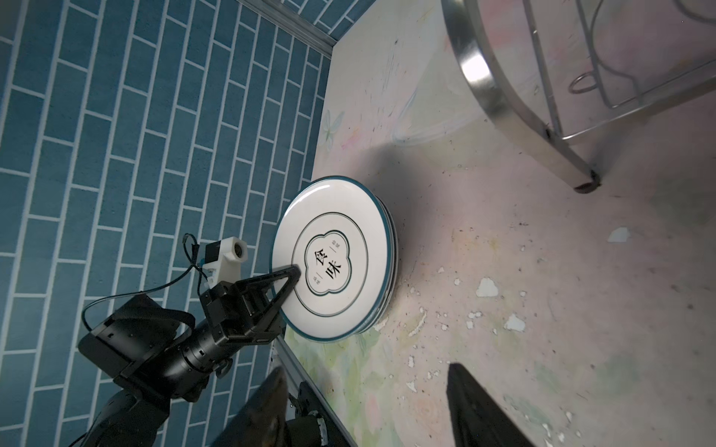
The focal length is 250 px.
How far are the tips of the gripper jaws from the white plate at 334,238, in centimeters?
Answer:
22.7
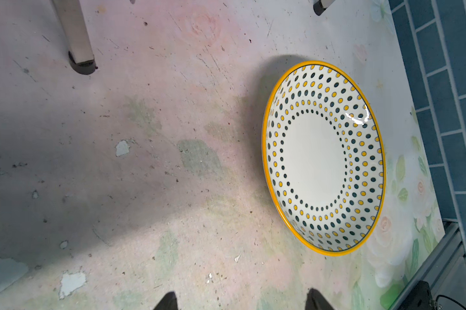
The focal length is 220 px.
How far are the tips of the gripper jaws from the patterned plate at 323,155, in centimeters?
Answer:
21.7
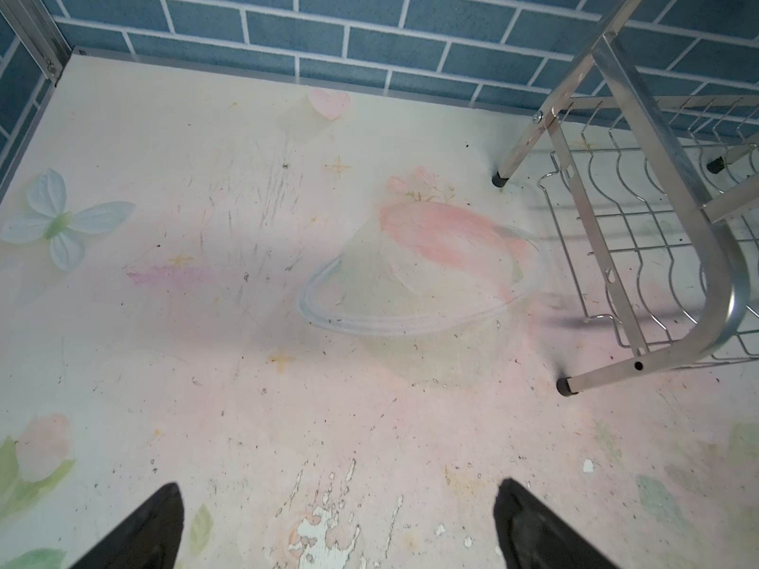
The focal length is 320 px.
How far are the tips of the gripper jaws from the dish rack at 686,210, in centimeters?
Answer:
24.9
